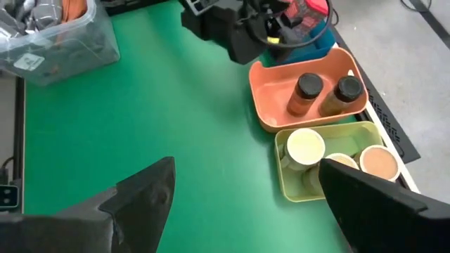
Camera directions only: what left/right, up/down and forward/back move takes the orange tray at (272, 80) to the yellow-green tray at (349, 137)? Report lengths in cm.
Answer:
right: 14.6, then down: 12.5, then back: 5.0
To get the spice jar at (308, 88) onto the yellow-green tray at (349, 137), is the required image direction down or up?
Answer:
down
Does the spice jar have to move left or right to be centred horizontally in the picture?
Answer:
left
